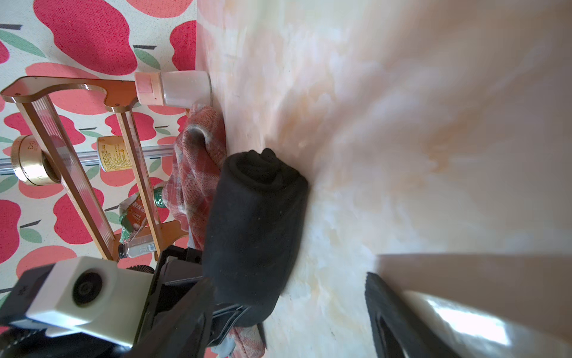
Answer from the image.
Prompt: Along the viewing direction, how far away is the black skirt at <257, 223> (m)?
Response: 0.123 m

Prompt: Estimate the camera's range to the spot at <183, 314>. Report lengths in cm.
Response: 7.0 cm

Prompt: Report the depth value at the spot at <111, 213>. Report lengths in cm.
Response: 75.1 cm

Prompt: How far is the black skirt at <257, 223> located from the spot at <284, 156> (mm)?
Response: 58 mm

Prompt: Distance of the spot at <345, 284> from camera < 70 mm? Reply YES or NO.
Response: NO

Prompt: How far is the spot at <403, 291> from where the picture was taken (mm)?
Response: 86 mm

